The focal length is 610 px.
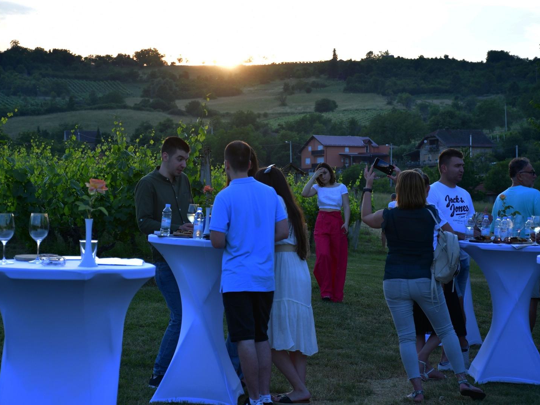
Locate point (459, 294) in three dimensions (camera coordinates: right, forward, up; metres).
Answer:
(1.56, 5.06, -0.76)

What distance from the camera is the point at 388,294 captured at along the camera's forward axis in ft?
13.3

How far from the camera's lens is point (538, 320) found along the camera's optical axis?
7141mm

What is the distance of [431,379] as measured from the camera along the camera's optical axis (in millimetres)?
4652

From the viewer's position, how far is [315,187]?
7935mm

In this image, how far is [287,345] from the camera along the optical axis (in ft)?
12.5

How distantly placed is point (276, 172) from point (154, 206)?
0.92m

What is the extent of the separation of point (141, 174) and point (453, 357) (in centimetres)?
547

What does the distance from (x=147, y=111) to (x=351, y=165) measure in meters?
26.0

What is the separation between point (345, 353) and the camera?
549 cm

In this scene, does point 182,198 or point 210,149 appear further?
point 210,149

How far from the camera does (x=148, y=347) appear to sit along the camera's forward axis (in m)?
5.39

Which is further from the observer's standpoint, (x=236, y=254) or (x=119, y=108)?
(x=119, y=108)

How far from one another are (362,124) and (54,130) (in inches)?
1494

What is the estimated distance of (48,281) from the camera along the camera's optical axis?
107 inches

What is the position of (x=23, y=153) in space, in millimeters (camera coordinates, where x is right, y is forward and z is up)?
(-5381, 13426, 1070)

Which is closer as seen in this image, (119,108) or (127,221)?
(127,221)

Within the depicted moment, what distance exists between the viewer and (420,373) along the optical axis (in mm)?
4668

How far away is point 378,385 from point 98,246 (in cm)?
658

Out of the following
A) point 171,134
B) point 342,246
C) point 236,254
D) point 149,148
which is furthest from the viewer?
point 171,134

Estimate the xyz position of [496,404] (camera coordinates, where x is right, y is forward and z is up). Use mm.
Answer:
(1490, 4034, -1330)

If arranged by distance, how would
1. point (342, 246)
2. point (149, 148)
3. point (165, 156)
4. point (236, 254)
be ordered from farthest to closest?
point (149, 148) → point (342, 246) → point (165, 156) → point (236, 254)

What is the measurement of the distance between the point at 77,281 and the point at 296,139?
63.6 meters
